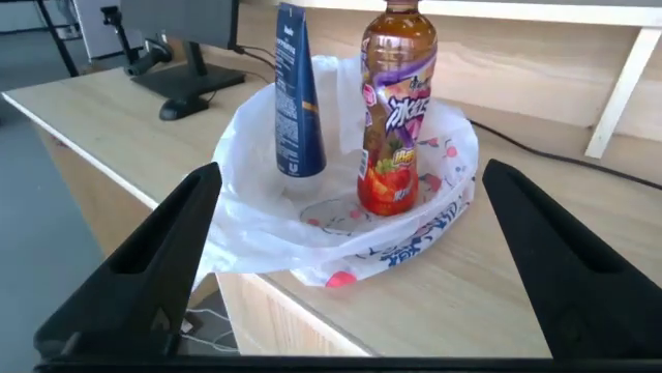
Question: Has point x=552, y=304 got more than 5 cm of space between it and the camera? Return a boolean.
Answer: true

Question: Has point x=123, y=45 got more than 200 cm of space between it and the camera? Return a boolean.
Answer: false

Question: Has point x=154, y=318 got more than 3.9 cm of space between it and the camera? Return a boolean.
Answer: true

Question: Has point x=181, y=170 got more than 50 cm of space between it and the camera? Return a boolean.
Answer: false

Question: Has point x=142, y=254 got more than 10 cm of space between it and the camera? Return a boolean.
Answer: false

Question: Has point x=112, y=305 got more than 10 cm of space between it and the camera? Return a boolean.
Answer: false

